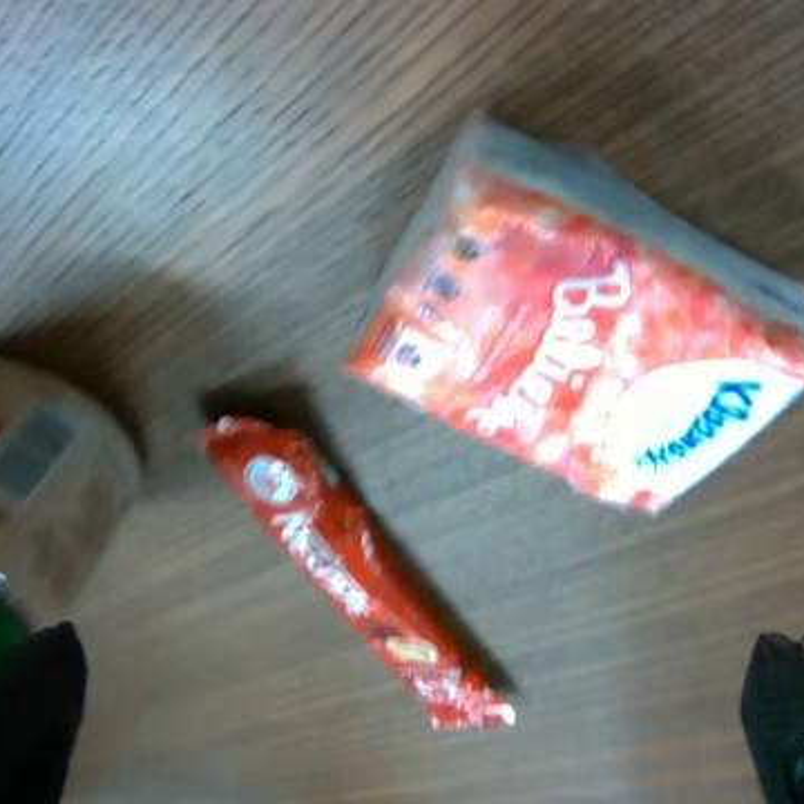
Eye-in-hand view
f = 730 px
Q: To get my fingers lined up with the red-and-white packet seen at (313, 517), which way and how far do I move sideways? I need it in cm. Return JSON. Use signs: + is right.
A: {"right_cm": -2.8}
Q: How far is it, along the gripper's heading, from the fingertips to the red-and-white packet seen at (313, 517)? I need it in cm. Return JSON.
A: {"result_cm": 9.7}
